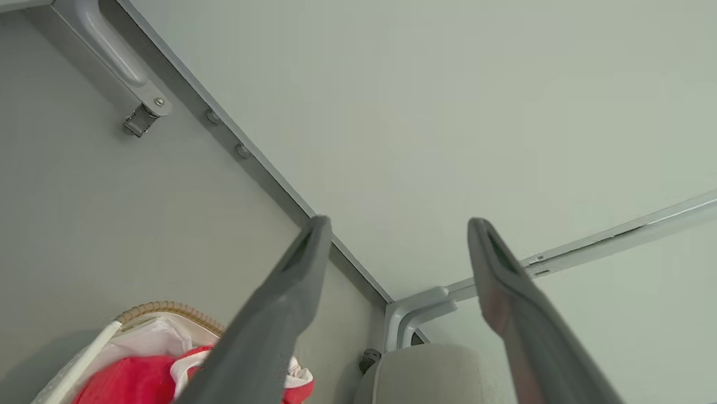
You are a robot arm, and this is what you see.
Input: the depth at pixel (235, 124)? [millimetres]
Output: 784 millimetres
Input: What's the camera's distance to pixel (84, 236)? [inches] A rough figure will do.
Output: 20 inches
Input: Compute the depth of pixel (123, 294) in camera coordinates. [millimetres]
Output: 525 millimetres
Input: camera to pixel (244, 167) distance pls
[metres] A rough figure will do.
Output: 0.88 metres
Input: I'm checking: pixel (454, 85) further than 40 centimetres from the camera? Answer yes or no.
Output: Yes
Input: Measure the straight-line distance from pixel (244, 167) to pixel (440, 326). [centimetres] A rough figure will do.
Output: 74 centimetres
